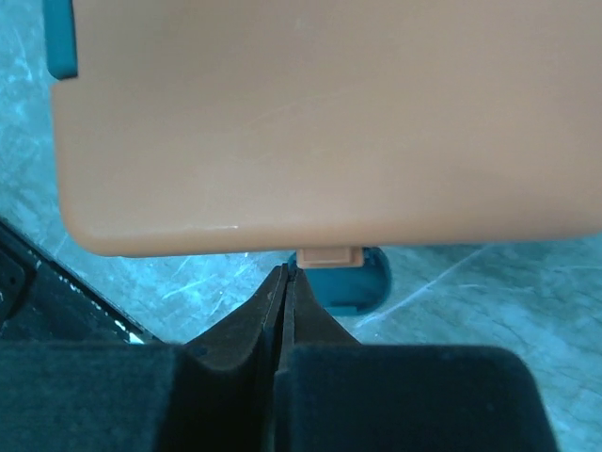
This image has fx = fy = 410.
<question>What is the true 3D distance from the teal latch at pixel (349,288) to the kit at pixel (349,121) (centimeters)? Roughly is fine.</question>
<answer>8 centimeters</answer>
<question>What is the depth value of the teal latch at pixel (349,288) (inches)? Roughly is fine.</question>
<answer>7 inches</answer>
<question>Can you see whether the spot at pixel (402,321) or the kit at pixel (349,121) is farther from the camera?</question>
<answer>the spot at pixel (402,321)</answer>
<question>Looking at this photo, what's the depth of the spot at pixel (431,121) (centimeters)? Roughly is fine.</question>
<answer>13 centimeters</answer>
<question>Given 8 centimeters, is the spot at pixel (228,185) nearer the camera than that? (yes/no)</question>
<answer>no</answer>
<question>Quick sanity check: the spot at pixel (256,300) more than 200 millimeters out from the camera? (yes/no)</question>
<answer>no</answer>
